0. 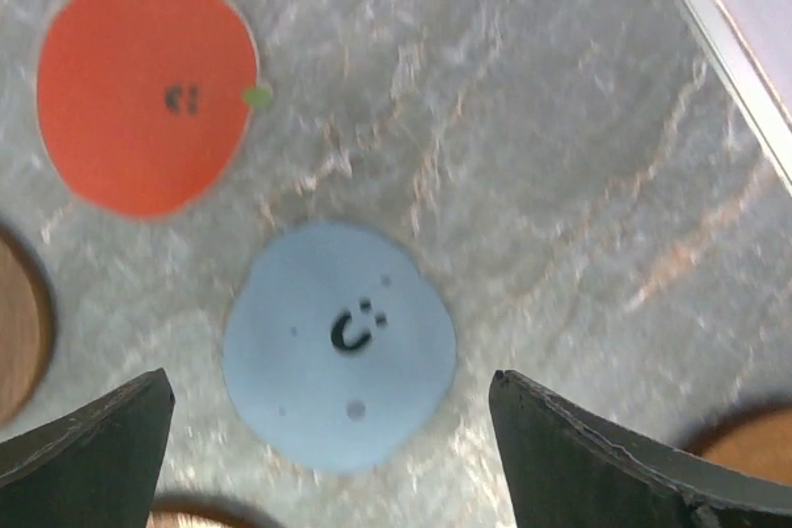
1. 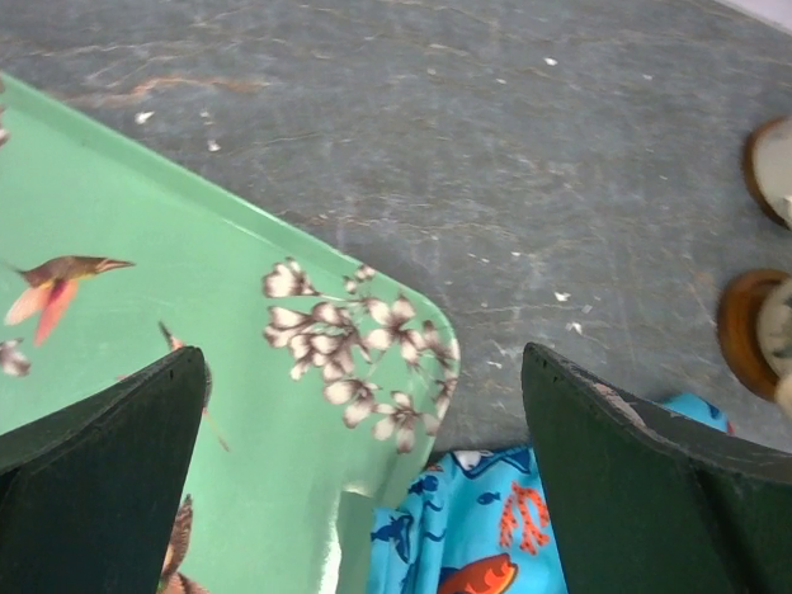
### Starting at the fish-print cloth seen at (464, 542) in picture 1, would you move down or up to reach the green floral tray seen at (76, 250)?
up

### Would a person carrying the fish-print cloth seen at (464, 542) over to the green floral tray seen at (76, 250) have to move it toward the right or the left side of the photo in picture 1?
left

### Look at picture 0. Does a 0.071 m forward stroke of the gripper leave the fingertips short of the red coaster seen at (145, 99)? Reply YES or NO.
YES

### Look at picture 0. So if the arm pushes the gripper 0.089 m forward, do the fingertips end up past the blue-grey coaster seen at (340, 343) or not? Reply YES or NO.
YES

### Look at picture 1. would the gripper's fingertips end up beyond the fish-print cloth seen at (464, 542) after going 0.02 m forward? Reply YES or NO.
YES

